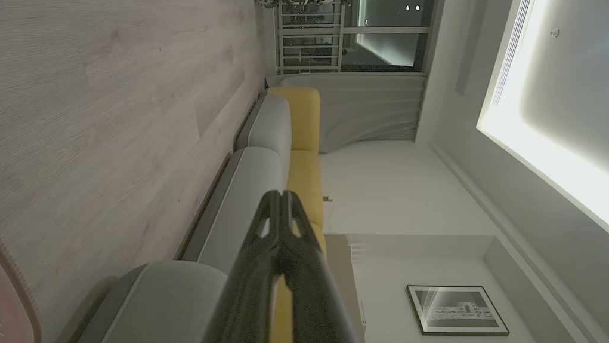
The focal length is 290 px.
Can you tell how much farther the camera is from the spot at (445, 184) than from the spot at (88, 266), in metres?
2.69 metres
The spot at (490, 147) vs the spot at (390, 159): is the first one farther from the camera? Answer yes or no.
No
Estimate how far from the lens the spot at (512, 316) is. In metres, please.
2.27 metres
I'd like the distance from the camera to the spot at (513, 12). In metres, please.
2.85 metres
